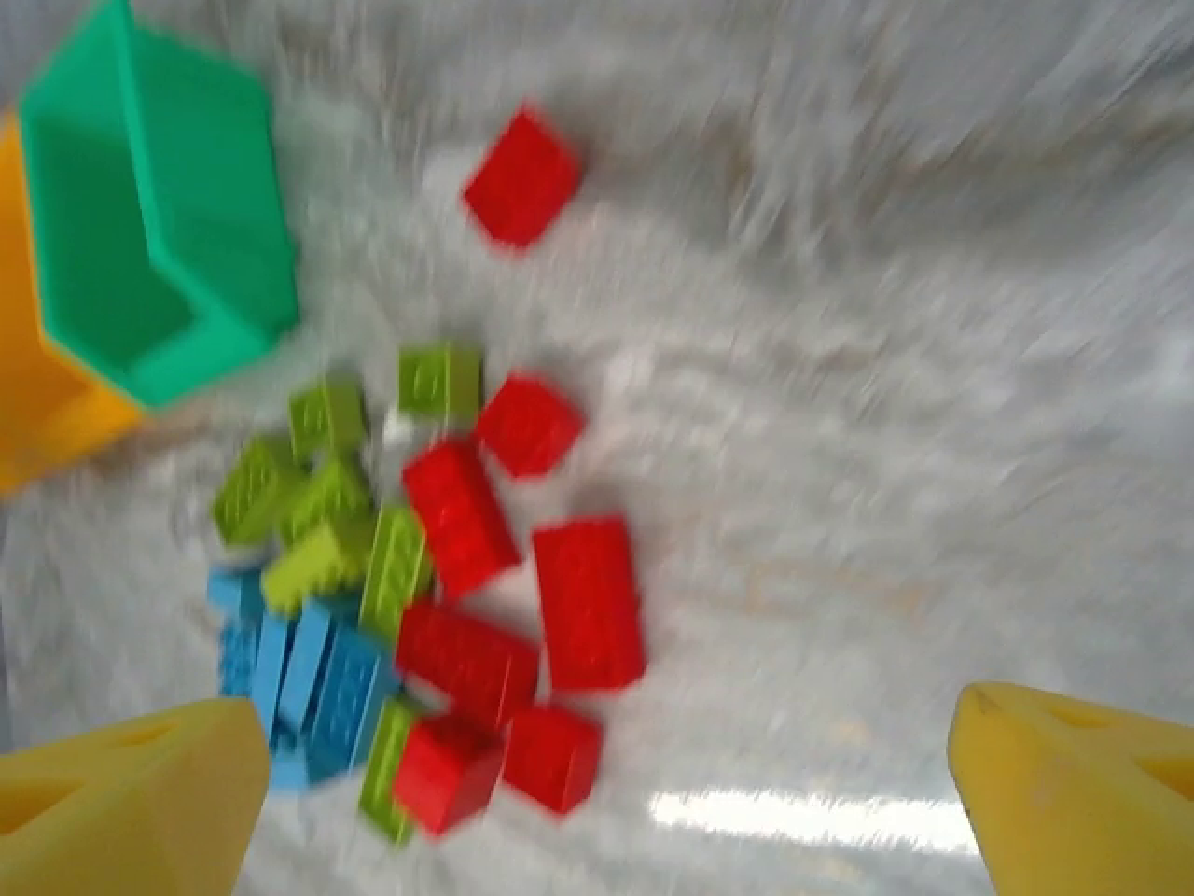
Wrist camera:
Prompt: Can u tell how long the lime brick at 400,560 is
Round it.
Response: 0.07 metres

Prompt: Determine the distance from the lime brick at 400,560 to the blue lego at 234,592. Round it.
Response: 0.11 metres

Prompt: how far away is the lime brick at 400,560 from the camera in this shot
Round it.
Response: 0.34 metres

